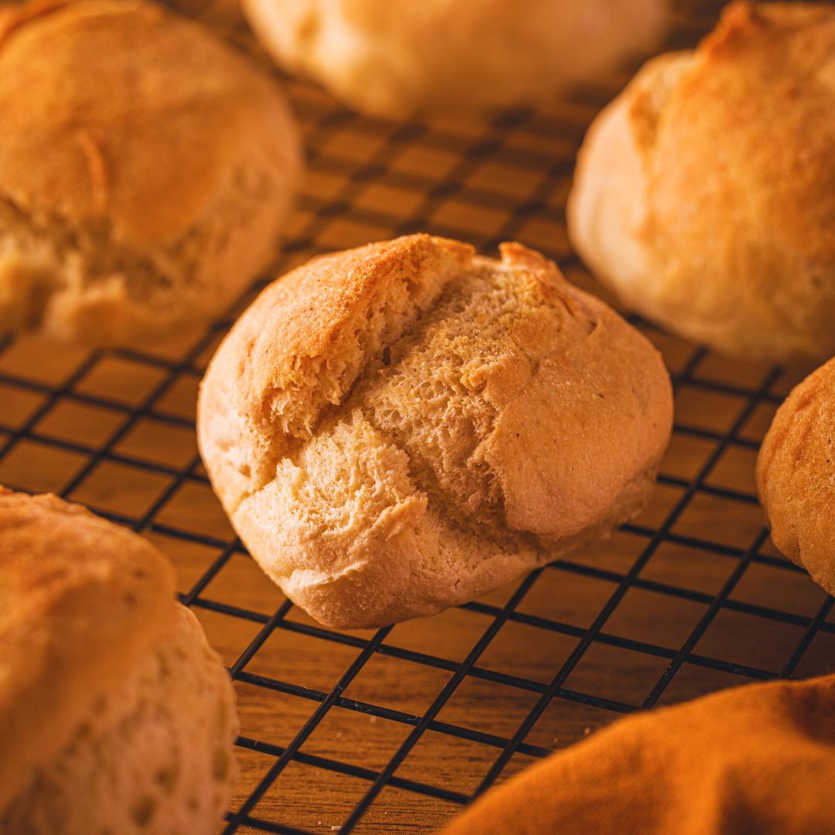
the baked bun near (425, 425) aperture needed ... 8.2 cm
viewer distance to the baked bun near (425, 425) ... 33.3 cm
